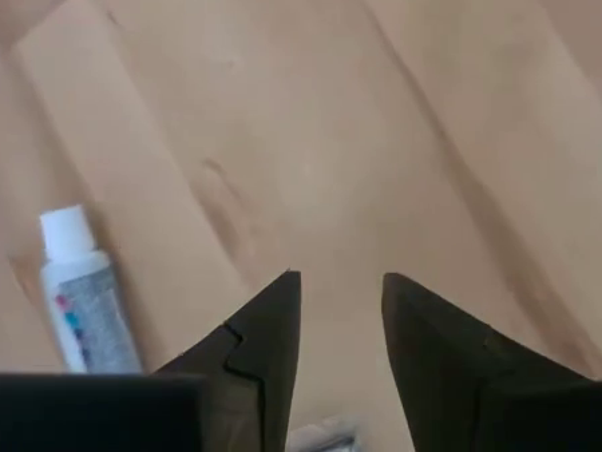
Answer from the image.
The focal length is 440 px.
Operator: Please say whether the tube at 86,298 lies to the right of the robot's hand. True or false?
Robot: False.
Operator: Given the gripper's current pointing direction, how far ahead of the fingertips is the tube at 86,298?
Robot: 4.7 cm.
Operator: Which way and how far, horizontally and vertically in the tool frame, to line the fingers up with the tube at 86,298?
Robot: Left by 9.5 cm, then down by 3.2 cm.
